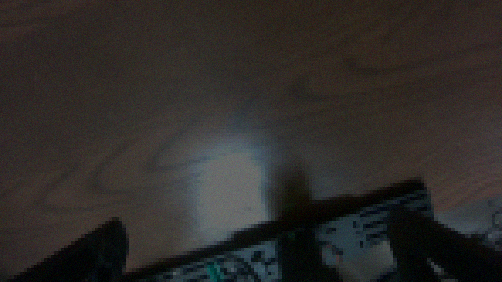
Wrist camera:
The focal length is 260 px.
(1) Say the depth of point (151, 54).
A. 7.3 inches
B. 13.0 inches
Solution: B
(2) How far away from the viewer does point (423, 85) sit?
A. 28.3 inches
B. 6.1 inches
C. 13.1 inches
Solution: C
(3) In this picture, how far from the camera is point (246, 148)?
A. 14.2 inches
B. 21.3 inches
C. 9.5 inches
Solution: A
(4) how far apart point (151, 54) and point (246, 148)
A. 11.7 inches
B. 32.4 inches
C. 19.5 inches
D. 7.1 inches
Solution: D
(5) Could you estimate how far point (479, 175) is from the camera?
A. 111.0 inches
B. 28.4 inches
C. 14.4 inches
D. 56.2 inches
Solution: C
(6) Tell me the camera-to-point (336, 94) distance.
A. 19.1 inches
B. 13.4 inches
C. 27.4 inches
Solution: B
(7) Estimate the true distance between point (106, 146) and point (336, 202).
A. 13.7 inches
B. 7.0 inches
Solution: A
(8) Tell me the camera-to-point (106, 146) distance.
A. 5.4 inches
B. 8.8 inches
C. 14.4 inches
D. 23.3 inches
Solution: C
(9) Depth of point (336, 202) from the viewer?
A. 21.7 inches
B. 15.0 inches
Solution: B
